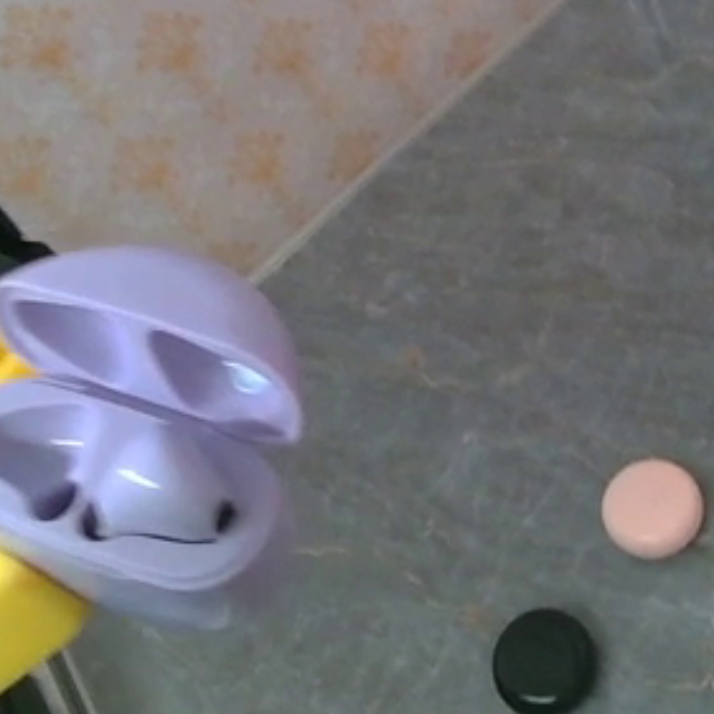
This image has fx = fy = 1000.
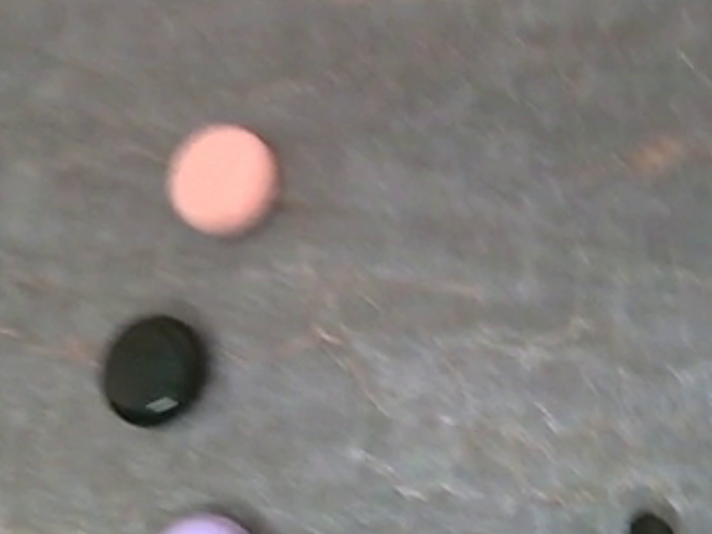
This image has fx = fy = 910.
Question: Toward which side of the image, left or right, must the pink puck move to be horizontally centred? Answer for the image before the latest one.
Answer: Left.

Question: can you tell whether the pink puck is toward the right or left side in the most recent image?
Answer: Left.

